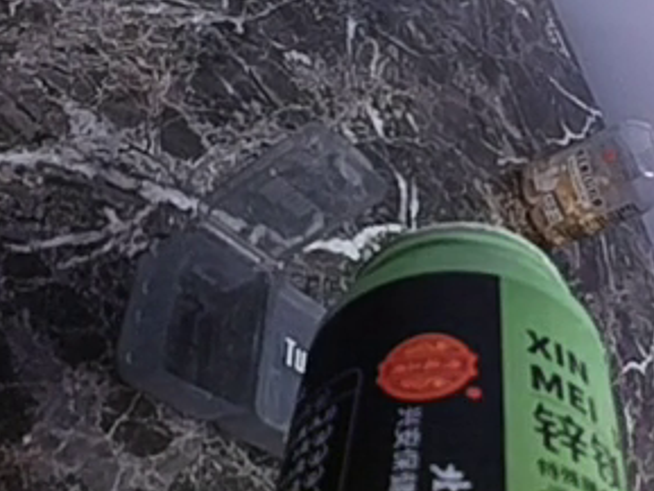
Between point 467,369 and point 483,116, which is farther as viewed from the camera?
point 483,116

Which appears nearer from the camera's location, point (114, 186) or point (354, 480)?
point (354, 480)

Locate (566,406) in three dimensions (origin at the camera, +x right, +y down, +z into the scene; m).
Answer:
(0.029, 0.020, 0.091)

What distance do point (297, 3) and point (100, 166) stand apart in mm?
136

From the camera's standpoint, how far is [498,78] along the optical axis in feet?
1.478

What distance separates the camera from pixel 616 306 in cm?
47.7

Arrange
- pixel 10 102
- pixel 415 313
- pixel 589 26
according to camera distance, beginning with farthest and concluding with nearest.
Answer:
1. pixel 589 26
2. pixel 10 102
3. pixel 415 313

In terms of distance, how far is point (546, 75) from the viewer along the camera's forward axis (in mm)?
540

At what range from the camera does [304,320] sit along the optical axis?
0.640 ft

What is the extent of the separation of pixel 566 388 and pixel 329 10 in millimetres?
250

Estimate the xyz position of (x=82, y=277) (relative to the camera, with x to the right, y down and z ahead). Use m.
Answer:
(-0.057, 0.008, 0.175)

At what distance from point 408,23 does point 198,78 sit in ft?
0.561

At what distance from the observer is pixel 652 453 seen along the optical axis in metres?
0.436

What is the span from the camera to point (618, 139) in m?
0.381

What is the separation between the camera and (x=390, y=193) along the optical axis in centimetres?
30.0

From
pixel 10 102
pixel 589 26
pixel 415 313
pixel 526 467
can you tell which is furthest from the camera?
pixel 589 26

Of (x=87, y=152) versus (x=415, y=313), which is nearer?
(x=415, y=313)

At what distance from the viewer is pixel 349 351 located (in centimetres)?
10.6

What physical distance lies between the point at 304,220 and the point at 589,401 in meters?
0.163

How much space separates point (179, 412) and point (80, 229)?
0.162 ft

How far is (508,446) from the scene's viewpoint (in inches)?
3.27

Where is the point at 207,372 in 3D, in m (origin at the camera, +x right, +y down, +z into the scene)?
(-0.027, 0.028, 0.170)

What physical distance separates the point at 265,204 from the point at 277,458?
0.078 metres
